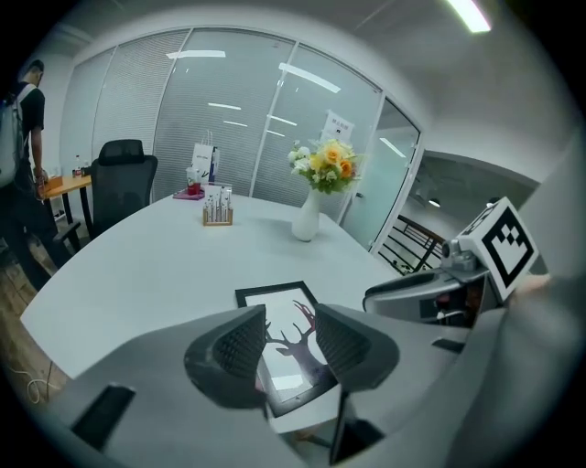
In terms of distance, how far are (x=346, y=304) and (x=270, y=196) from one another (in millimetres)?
1247

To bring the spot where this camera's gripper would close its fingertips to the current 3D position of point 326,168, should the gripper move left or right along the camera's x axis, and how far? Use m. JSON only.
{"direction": "right", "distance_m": 0.082}

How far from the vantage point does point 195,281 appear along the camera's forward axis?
22.6 centimetres

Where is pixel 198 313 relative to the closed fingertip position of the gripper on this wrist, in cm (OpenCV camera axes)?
(-15.9, 7.1, 6.7)

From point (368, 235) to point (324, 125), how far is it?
1.707 metres

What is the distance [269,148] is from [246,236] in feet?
3.480

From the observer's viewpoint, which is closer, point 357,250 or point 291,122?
point 357,250

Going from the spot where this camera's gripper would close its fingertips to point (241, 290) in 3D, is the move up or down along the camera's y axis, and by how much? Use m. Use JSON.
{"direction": "down", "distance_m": 0.049}

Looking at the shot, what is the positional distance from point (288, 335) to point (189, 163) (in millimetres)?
1515

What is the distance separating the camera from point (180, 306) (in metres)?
0.173

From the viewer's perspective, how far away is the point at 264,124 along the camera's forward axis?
3.343ft

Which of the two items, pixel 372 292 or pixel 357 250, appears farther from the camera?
pixel 357 250

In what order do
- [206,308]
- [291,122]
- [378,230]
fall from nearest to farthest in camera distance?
[206,308] < [291,122] < [378,230]

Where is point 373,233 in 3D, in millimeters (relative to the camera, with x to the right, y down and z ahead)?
(1262, -25, 1995)

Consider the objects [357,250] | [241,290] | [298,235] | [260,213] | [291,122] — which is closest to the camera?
[241,290]

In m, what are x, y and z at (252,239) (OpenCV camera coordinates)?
(-0.128, 0.015, 0.422)

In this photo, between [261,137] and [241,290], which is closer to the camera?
[241,290]

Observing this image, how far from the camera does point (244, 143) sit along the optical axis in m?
1.068

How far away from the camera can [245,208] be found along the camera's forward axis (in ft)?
2.153

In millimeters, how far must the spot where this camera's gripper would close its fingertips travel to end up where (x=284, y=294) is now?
165

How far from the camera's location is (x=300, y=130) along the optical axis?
1.095m

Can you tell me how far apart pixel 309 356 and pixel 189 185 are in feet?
2.616

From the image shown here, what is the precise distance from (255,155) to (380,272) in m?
1.292

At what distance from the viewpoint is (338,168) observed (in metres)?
0.284

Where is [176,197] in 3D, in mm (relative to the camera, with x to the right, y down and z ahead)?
(-562, -180, 536)

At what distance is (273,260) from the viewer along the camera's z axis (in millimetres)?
363

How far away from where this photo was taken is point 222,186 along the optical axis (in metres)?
0.418
